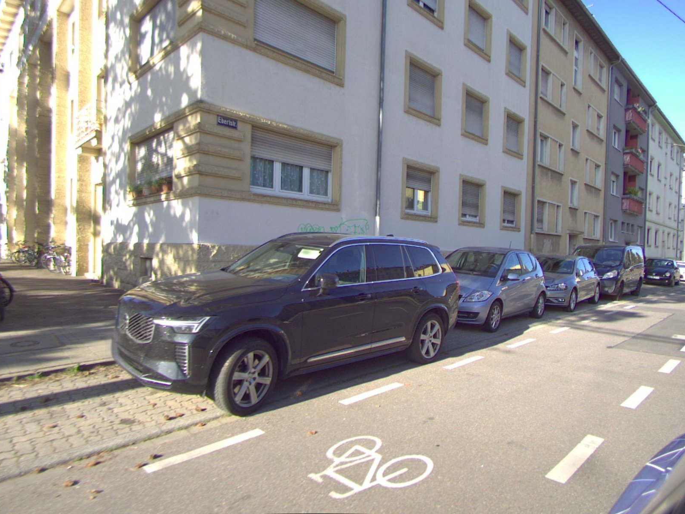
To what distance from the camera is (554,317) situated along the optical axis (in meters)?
10.3

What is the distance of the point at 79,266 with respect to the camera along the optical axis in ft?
48.6

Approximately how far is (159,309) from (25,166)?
24.7 m

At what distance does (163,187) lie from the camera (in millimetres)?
9287

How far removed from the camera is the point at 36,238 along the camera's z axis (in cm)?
1985

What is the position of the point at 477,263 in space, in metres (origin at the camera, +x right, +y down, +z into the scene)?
(2.88, 0.13, 9.29)

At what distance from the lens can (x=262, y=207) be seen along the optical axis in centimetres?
936

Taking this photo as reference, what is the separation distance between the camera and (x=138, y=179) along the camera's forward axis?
34.8 ft

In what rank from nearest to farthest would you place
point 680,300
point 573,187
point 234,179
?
point 234,179 → point 680,300 → point 573,187

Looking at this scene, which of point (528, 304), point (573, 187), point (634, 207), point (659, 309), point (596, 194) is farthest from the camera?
point (634, 207)

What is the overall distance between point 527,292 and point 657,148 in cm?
4043

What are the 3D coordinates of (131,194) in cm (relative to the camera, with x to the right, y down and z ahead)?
(-544, -155, 1061)

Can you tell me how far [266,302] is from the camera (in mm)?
4055

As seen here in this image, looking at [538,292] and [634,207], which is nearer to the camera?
[538,292]

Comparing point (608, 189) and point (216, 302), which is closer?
point (216, 302)

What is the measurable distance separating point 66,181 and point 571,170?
2517cm

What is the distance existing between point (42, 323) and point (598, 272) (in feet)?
46.9

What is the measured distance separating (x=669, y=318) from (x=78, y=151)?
17.9 m

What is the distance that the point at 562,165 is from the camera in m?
23.3

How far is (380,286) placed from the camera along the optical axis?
203 inches

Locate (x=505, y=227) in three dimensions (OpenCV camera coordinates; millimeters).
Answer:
(6825, -1201, 18245)

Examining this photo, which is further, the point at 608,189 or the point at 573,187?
the point at 608,189

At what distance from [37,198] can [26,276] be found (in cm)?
832
